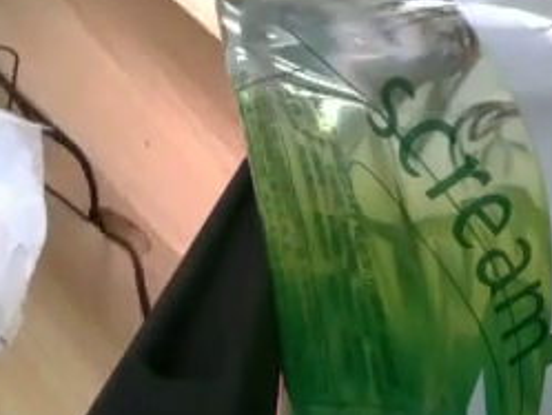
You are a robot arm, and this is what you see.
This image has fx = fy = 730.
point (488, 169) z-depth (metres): 0.08
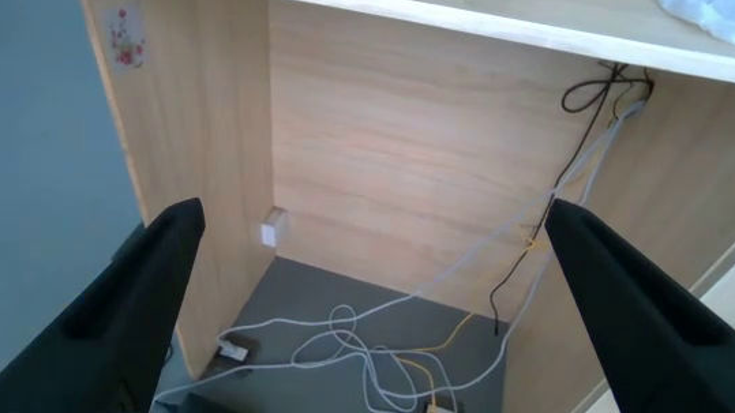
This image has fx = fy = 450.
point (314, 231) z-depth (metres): 1.34
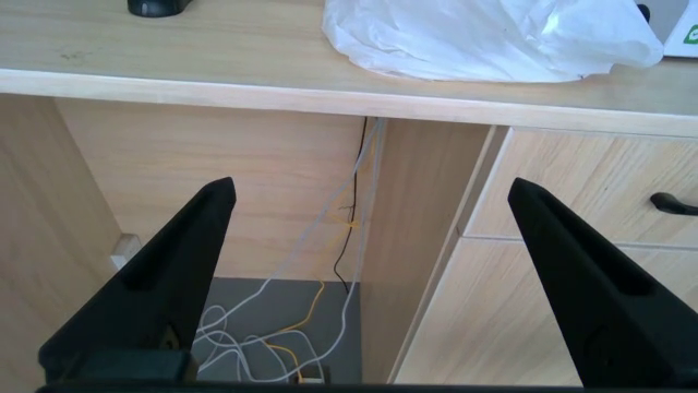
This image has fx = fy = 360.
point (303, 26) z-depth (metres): 0.37
